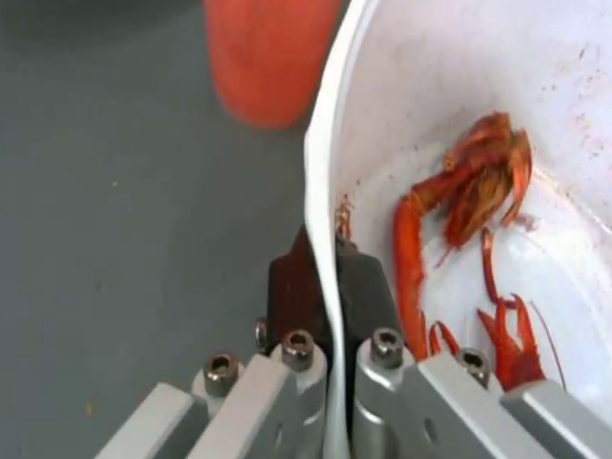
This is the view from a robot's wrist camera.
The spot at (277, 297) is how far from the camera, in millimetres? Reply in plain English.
In camera coordinates, the spot at (277, 297) has a depth of 109 millimetres.
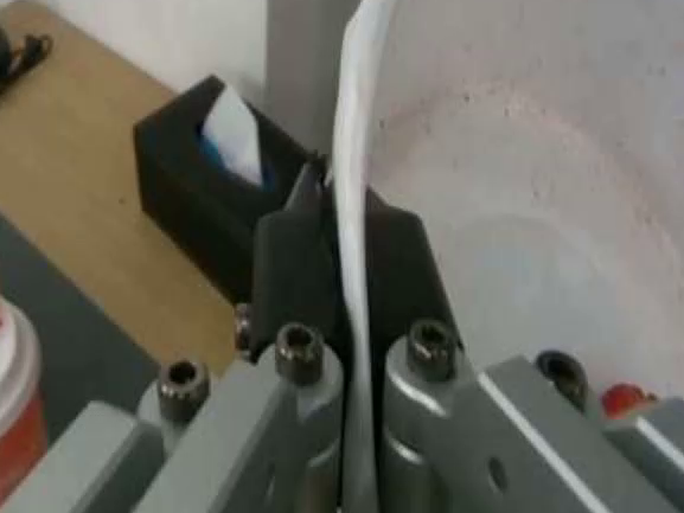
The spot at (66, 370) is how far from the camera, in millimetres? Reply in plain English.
In camera coordinates, the spot at (66, 370) has a depth of 560 millimetres.
